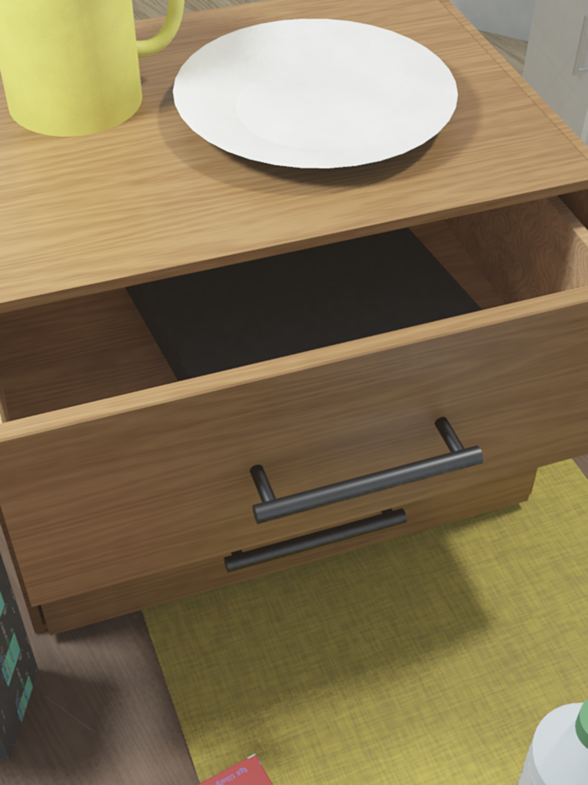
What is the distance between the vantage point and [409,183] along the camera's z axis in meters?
0.654

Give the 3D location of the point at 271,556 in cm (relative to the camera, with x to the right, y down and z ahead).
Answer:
(-1.6, 11.3, 74.2)

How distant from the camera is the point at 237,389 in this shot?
0.551 m

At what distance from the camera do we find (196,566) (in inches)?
30.78

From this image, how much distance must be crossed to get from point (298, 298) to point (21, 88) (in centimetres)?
23.1

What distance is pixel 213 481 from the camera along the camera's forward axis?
1.954 feet

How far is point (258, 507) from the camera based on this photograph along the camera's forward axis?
0.575 metres

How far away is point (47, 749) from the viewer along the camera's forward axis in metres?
0.733

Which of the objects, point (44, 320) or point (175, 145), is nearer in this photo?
point (175, 145)

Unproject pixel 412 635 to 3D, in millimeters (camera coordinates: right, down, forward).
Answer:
(87, 179, 792)

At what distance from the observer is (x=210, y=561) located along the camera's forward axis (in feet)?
2.569

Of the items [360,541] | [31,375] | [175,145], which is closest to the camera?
[175,145]

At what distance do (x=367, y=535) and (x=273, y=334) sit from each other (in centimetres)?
18.8

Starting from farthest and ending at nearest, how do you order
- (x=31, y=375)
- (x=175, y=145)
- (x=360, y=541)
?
1. (x=360, y=541)
2. (x=31, y=375)
3. (x=175, y=145)

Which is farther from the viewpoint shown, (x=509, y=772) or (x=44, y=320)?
(x=44, y=320)

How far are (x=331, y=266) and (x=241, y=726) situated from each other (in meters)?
0.331

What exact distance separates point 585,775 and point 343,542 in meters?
0.275

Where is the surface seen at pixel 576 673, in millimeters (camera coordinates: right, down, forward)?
(202, 201, 772)

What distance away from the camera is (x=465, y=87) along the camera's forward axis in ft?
2.402

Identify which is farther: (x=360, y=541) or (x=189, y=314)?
(x=360, y=541)

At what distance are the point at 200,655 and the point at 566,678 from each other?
26.3cm

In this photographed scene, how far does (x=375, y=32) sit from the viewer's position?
75.1 centimetres

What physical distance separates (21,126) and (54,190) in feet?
0.251
